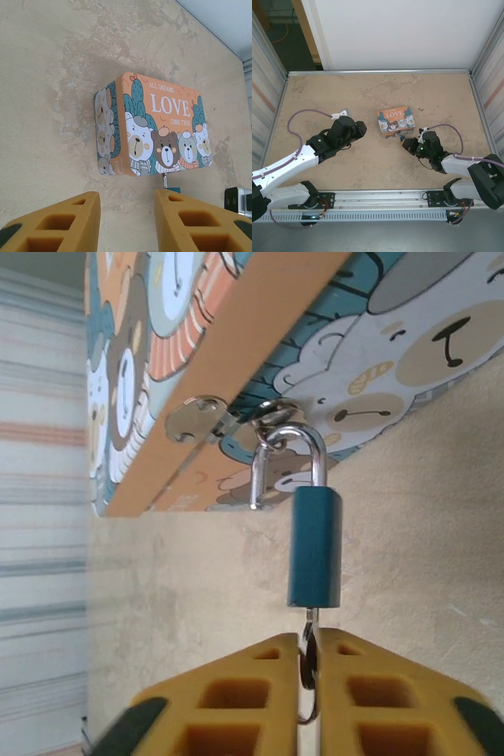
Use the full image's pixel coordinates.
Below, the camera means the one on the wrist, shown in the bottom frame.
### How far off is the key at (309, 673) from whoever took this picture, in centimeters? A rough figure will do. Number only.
9

